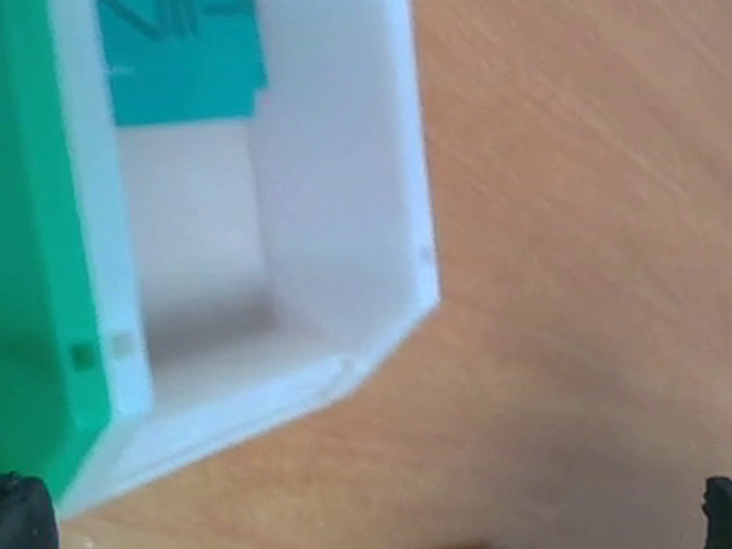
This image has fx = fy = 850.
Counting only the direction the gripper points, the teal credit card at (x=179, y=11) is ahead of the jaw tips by 8.3 in.
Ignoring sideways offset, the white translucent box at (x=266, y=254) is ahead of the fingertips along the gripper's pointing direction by 8.5 in.
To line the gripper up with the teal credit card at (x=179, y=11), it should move 2.6 in to the left and 0.5 in up.
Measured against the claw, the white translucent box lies left.
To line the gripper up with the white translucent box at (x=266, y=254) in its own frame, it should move 1.7 in to the left and 3.2 in down.
